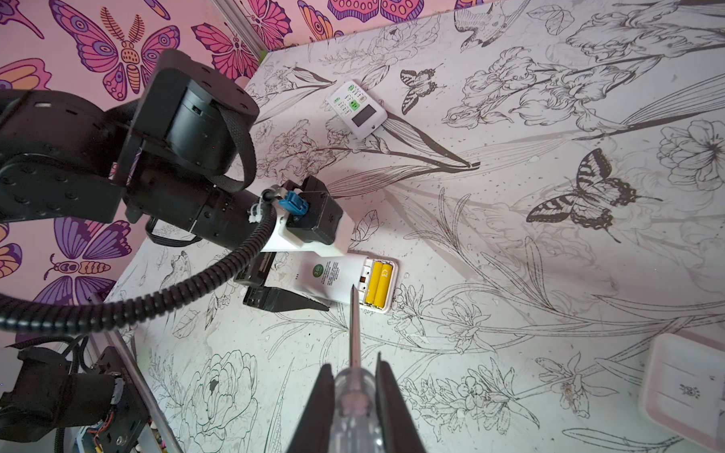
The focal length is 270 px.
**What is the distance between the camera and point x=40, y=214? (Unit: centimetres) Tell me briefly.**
Close to 17 cm.

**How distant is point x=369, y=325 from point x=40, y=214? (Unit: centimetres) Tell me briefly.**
27 cm or so.

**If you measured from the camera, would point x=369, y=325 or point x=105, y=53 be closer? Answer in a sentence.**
The nearer one is point x=369, y=325.

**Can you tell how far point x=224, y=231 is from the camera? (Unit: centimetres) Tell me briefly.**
24 cm from the camera.

